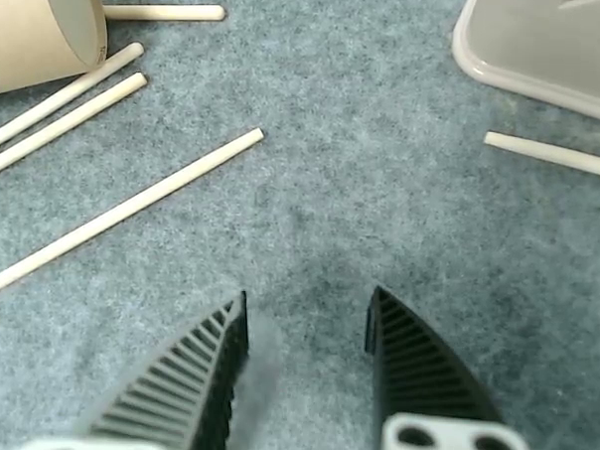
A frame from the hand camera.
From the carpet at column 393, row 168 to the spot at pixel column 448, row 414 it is 10 cm.
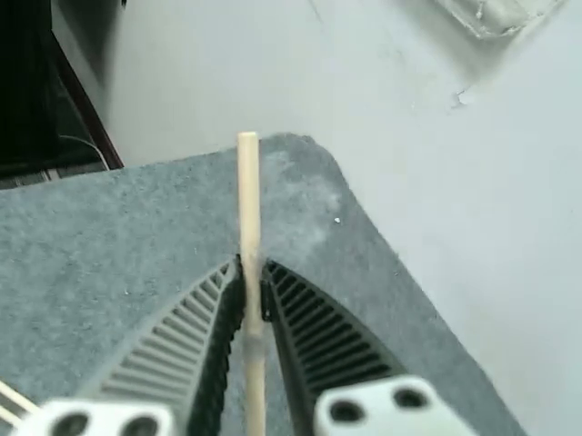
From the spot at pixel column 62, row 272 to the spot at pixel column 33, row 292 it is 3 cm.
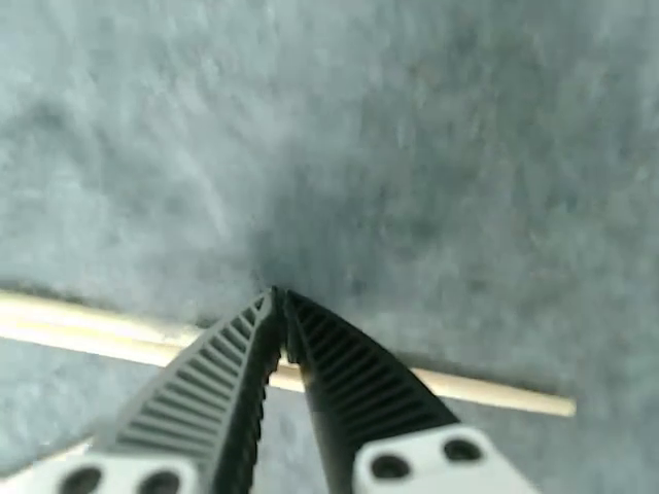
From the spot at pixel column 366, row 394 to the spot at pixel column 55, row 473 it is 5 cm.
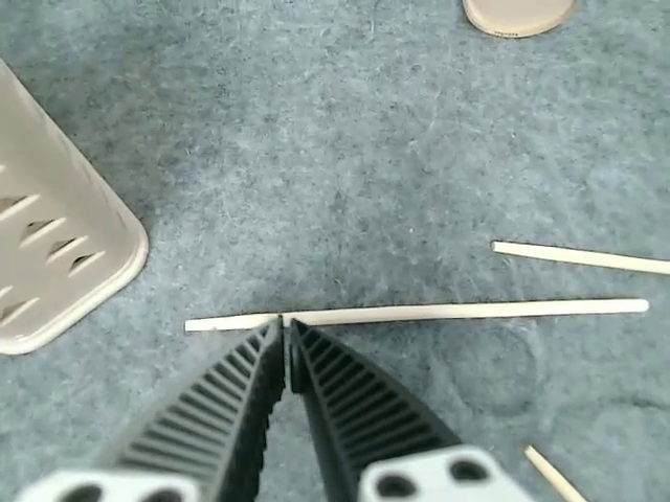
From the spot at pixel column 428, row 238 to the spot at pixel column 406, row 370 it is 5 cm.
